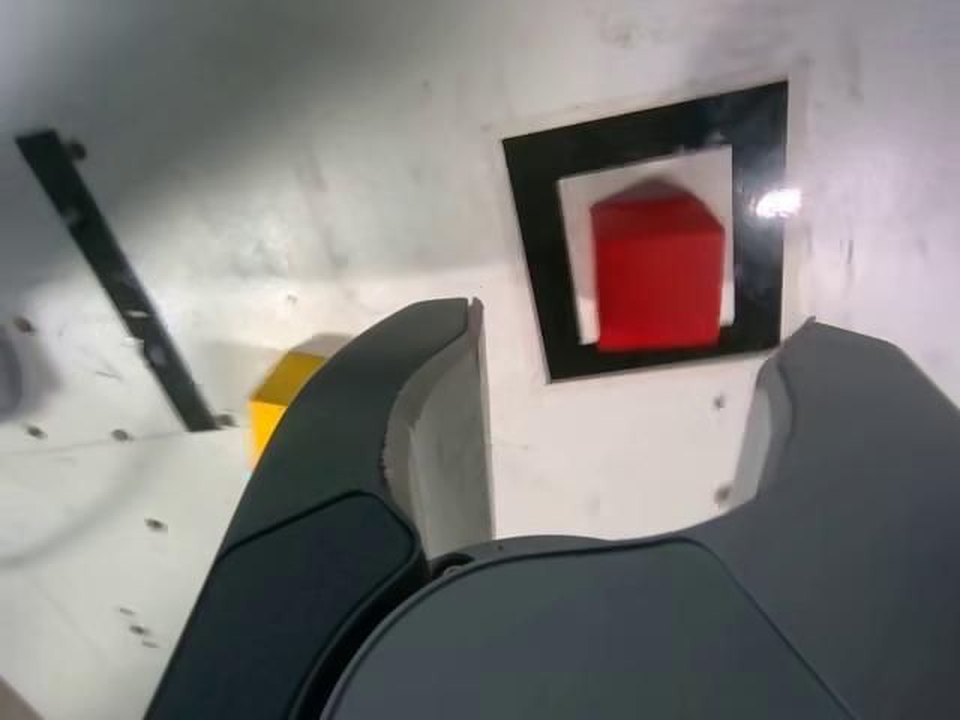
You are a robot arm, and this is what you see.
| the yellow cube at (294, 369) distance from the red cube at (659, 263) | 16.1 centimeters |
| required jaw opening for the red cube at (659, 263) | 3.9 centimeters |
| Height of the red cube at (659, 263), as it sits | 4.4 centimeters |
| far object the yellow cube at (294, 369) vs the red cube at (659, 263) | the yellow cube |
